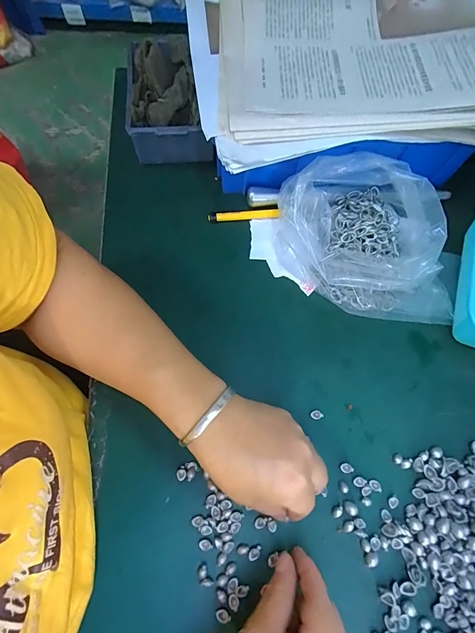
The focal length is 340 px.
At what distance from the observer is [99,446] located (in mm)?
299

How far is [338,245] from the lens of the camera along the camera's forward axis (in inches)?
13.46

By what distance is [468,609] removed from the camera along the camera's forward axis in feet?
0.866

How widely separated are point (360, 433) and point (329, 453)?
0.116 ft

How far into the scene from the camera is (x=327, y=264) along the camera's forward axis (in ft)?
1.128

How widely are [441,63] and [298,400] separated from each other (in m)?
0.332

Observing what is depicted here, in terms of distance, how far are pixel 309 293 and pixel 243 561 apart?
0.249 meters

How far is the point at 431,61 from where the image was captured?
1.013 ft

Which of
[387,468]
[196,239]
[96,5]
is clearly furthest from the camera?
[96,5]

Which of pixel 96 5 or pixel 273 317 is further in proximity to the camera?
pixel 96 5

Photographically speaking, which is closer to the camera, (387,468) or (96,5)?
(387,468)

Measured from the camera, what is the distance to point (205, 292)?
35.8 centimetres

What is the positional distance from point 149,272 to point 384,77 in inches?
11.38

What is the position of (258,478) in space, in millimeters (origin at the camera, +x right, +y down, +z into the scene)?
(14, 109, 226)

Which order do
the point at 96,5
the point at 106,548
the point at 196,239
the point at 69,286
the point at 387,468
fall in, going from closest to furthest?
the point at 69,286 → the point at 106,548 → the point at 387,468 → the point at 196,239 → the point at 96,5

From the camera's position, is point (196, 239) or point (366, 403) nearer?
point (366, 403)

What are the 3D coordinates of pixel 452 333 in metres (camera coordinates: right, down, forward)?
(0.220, 0.018, 0.346)

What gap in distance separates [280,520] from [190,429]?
0.118 meters

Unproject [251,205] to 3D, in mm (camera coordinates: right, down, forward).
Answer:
(15, -123, 377)

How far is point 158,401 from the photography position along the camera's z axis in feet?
0.801

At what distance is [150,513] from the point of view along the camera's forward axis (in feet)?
0.930

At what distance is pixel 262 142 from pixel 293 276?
0.441 ft

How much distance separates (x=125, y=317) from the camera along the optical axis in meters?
0.256
